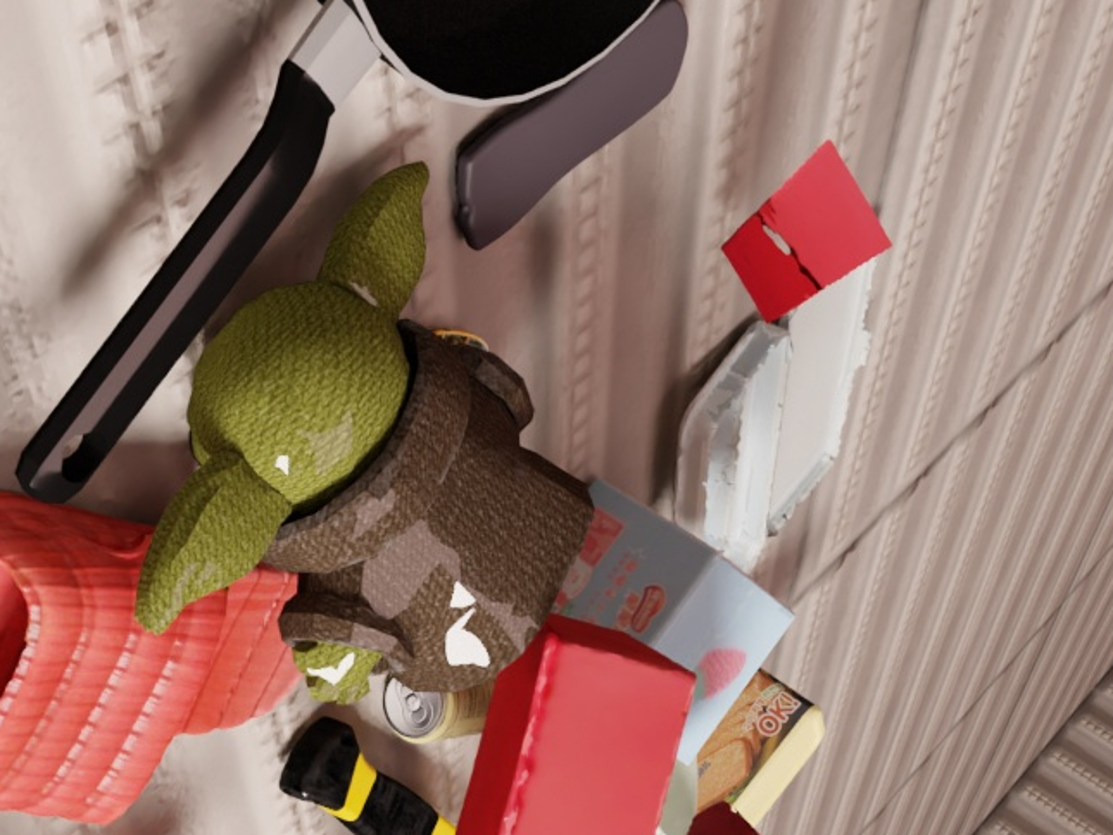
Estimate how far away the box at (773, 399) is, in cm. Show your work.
Opposite edges: (875, 261), (680, 525)
Real span ≈ 18.5 cm
Apparent span = √((875 − 680)² + (525 − 261)²) = 328 px
Focal length ≈ 1580 px
Depth = focal length × real span ÷ apparent span = 1580 × 18.5 ÷ 328 = 89.1 cm
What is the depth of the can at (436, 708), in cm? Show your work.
Opposite edges: (380, 704), (487, 713)
Real span ≈ 5.1 cm
Apparent span = √((487 − 380)² + (713 − 704)²) = 107 px
Depth = focal length × real span ÷ apparent span = 1580 × 5.1 ÷ 107 = 75.3 cm
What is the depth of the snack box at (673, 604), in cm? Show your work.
Opposite edges: (589, 485), (789, 626)
Real span ≈ 11.9 cm
Apparent span = √((789 − 589)² + (626 − 485)²) = 245 px
Depth = focal length × real span ÷ apparent span = 1580 × 11.9 ÷ 245 = 76.7 cm
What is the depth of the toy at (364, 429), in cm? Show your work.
Opposite edges: (412, 163), (412, 689)
Real span ≈ 17.3 cm
Apparent span = 689 − 163 = 526 px
Depth = focal length × real span ÷ apparent span = 1580 × 17.3 ÷ 526 = 52.0 cm
